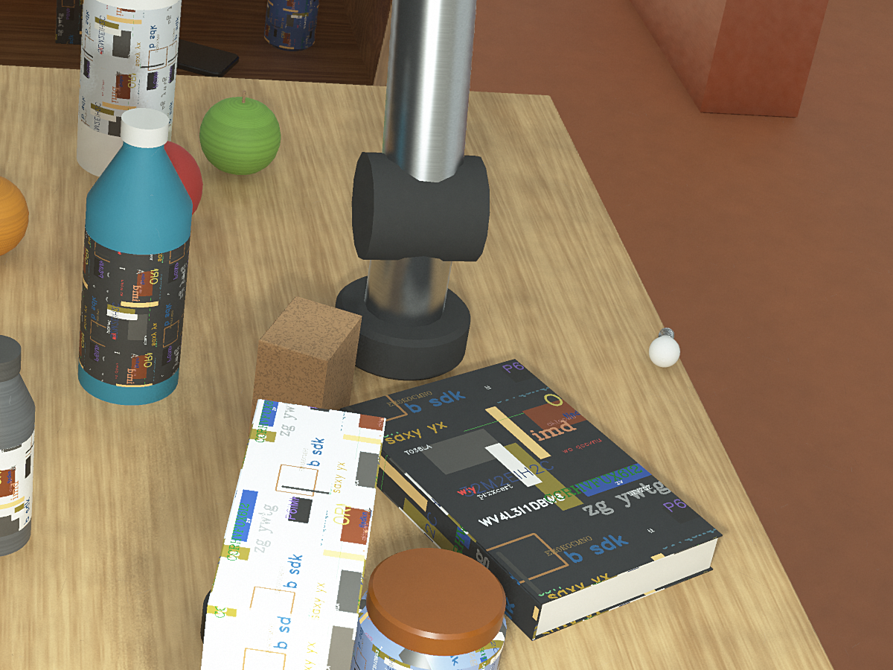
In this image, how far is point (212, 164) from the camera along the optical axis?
155.9 centimetres

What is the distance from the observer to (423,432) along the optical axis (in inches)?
49.12

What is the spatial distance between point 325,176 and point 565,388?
0.34 metres

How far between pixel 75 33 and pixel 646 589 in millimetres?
1434

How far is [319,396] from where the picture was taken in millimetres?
1229

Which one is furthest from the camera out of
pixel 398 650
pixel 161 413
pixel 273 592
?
pixel 161 413

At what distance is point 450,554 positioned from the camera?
1.02 metres

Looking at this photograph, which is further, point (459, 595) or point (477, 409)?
point (477, 409)

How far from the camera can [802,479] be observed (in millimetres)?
2870

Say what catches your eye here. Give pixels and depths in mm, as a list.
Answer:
- bottle (135,269): 1218 mm
- bulb (664,349): 1399 mm

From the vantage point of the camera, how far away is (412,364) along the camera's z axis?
1.34 m

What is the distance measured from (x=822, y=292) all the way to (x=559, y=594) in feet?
7.67

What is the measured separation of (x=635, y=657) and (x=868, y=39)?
139.11 inches

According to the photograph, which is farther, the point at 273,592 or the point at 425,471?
the point at 425,471

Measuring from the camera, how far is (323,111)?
169.7cm

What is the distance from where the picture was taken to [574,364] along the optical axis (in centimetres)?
140.0

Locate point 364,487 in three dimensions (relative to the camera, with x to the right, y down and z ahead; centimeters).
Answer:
(-3.8, 7.0, 86.5)

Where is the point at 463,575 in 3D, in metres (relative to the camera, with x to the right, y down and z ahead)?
(0.009, 0.127, 1.002)
